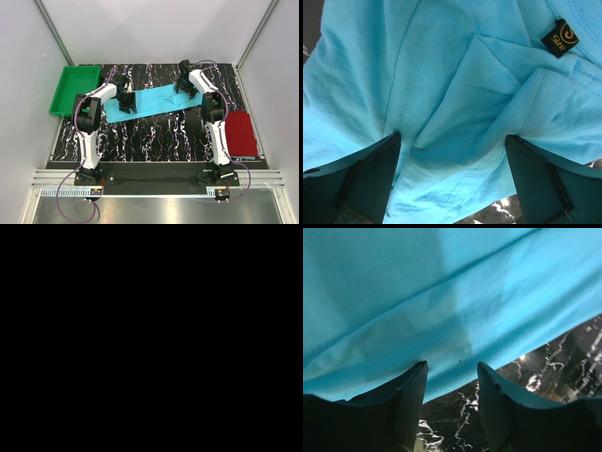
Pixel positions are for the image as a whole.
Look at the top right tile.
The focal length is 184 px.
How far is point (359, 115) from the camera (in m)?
0.137
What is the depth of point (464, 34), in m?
0.112
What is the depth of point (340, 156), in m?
0.161
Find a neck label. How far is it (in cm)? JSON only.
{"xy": [559, 38], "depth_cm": 10.9}
